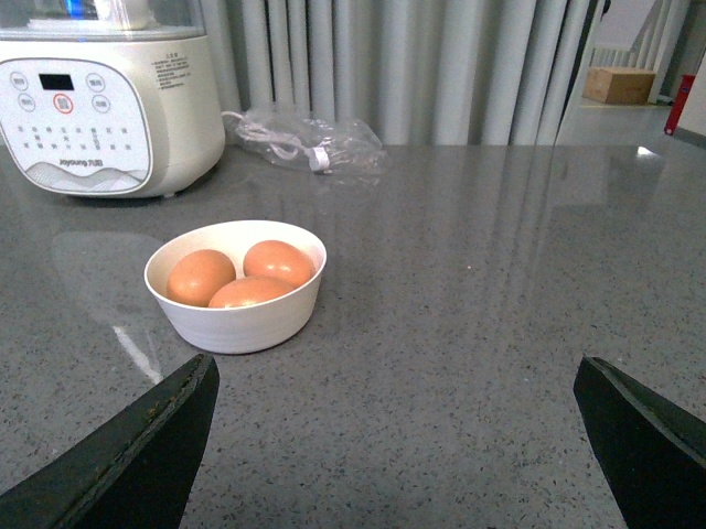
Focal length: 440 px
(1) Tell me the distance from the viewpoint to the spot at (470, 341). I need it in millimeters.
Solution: Roughly 294 millimetres.
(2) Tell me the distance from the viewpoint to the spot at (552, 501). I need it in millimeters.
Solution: Roughly 197 millimetres.
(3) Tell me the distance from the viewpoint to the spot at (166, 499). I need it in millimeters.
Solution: Roughly 79 millimetres.
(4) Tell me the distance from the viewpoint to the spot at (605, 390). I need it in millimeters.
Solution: Roughly 89 millimetres.
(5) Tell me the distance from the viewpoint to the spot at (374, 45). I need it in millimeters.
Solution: Roughly 675 millimetres.
